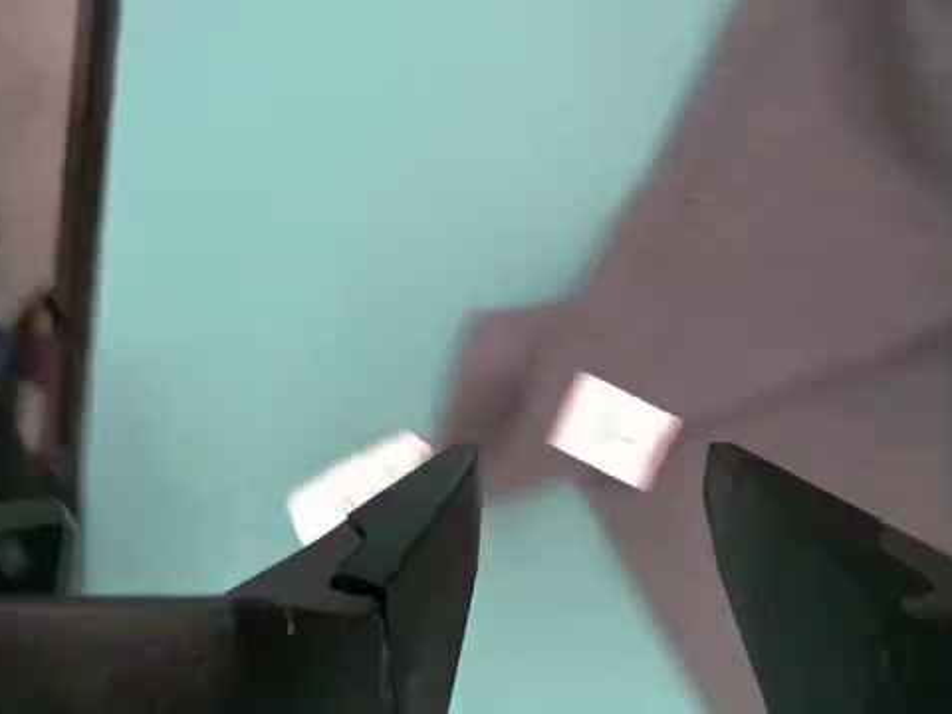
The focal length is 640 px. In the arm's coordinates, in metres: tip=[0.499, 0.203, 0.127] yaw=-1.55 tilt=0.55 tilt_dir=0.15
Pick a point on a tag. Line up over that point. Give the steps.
Tag: at (615, 425)
Where the gripper would land: (584, 474)
Error right in the image ≈ 0.010 m
Error up in the image ≈ 0.017 m
Image right, in the arm's axes = (cos(yaw), sin(yaw)) = (cos(-1.55), sin(-1.55)) = (0.021, -1.000)
Image up, in the arm's axes = (-sin(yaw), cos(yaw)) = (1.000, 0.021)
Move = error right × image right + error up × image up = 0.010 × (0.021, -1.000) + 0.017 × (1.000, 0.021) = (0.017, -0.010) m
Goal = tip + move = (0.499, 0.203) + (0.017, -0.010) = (0.516, 0.193) m
Length of the move = √(0.017² + (-0.010)²) = 0.01972 m
Already lined up (within 0.02 m)? 0.01972 < 0.02, so yes
